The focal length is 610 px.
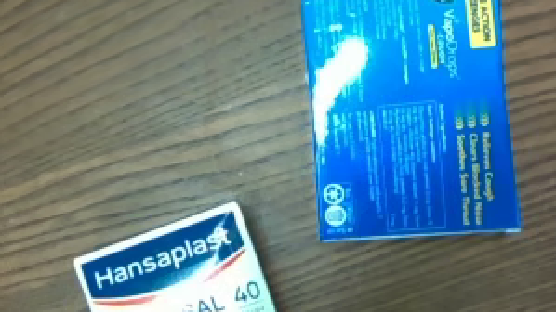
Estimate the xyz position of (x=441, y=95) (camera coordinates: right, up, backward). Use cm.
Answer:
(6.7, 2.5, -27.1)

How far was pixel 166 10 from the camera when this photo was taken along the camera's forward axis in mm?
308

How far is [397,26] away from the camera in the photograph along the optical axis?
27.4 cm

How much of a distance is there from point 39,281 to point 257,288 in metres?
0.122

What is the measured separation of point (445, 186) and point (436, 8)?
0.248 feet

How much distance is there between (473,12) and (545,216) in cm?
9.8

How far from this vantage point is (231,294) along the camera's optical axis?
258 mm

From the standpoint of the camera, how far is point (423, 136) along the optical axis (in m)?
0.270

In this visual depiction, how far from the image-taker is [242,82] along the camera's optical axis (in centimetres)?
30.4

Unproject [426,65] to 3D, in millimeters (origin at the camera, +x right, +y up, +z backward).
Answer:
(61, 38, -272)

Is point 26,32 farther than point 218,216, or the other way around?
point 26,32

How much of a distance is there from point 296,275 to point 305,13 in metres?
0.122

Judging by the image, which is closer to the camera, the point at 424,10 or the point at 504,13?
the point at 424,10

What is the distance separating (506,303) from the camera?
0.954 feet

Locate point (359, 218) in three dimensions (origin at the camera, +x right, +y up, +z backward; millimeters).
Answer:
(34, -27, -268)

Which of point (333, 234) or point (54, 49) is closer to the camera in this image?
point (333, 234)

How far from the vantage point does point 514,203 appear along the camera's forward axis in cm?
26.6

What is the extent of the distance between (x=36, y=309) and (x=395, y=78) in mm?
210

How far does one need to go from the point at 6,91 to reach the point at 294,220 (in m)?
0.167

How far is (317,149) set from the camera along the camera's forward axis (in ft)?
0.891

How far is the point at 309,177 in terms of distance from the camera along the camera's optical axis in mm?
299
